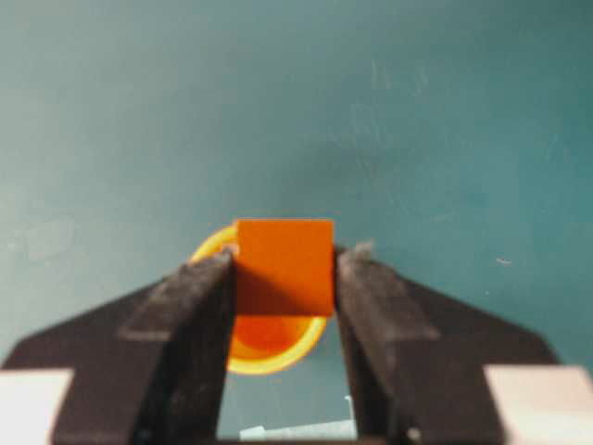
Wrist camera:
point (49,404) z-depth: 6.9cm
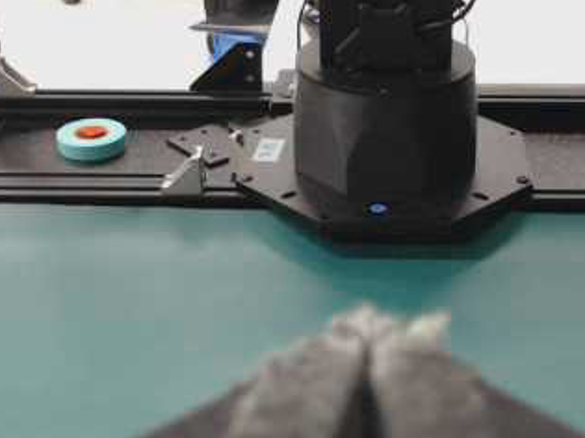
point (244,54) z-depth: 94.4cm
